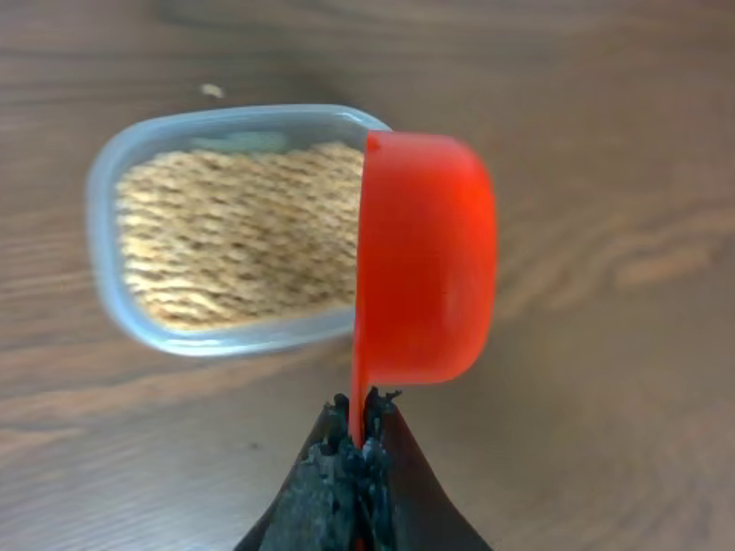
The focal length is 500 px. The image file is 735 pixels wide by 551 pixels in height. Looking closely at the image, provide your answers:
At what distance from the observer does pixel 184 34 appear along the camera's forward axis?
331mm

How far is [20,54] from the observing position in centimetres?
29.8

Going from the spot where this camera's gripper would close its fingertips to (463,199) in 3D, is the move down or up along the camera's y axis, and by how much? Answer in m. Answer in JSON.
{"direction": "up", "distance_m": 0.049}

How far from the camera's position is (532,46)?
16.21 inches

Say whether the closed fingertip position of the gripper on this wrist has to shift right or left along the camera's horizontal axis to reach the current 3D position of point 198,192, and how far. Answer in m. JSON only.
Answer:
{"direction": "left", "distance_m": 0.083}

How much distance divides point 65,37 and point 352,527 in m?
0.363

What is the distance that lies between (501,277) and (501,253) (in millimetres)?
18

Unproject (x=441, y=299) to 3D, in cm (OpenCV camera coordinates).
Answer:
(1.4, 0.4, 9.4)

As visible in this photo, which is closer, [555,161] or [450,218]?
[450,218]

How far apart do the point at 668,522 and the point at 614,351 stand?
4.62 inches

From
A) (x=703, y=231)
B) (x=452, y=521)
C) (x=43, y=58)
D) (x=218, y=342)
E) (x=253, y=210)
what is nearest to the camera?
(x=452, y=521)

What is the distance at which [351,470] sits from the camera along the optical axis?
76mm

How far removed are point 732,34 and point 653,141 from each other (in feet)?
0.573

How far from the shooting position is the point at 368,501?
6.8cm

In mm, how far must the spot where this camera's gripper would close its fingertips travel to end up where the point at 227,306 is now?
164

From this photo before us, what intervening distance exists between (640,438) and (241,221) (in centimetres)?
30.6

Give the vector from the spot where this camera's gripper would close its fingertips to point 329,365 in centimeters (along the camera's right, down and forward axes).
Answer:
(-2.0, 2.1, 21.0)

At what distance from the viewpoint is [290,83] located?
1.128 ft

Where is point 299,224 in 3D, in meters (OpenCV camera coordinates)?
(-0.037, -0.028, 0.271)

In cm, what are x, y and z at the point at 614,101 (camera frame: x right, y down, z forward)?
(20.7, -14.6, 42.1)

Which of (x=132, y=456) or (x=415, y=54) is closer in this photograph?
(x=132, y=456)

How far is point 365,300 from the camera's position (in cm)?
9.3

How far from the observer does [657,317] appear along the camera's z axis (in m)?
0.378

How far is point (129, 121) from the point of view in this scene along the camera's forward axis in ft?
1.006

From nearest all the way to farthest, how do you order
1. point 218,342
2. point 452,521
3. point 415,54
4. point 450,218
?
point 452,521
point 450,218
point 218,342
point 415,54

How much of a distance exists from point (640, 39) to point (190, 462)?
498 millimetres

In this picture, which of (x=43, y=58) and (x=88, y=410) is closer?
(x=88, y=410)
